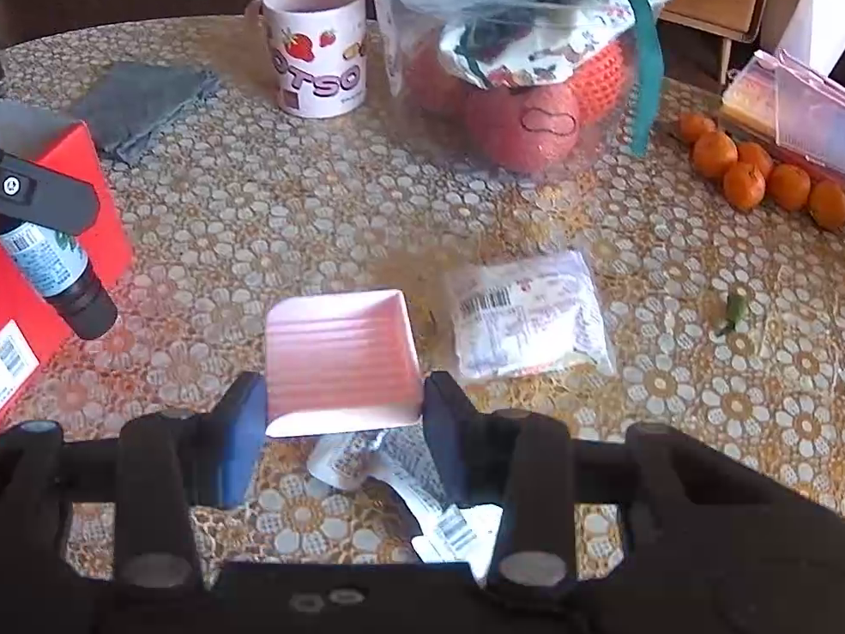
<question>Width across the white printed wrapper at pixel x=521, y=318, please.</question>
<answer>around 7.6 centimeters</answer>
<question>What's the depth to the white printed wrapper at pixel x=521, y=318?</question>
<answer>around 30.8 centimeters</answer>
<question>Which is the more distant of the strawberry mug and the grey cloth at pixel x=135, y=98?</question>
<answer>the grey cloth</answer>
